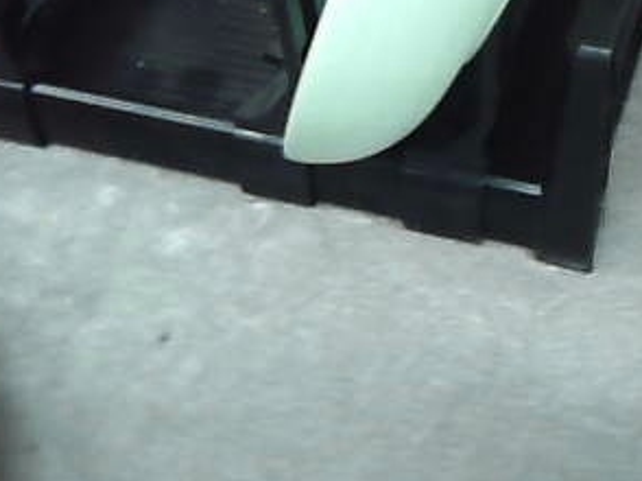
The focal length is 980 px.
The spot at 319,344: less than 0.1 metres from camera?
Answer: No.
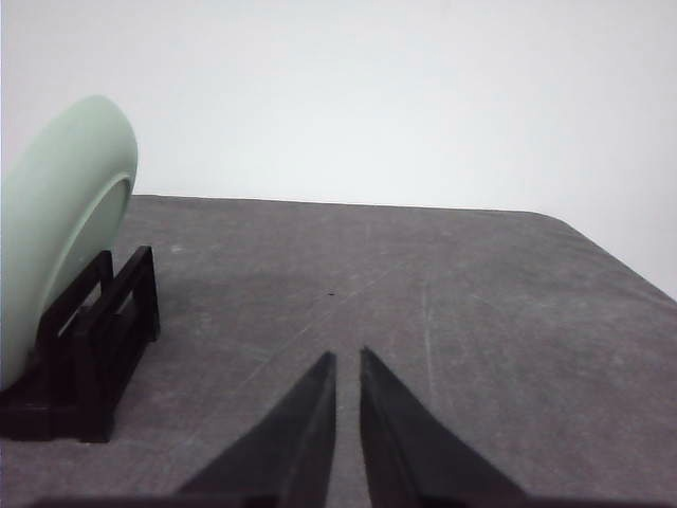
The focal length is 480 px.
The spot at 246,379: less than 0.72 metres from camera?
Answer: Yes.
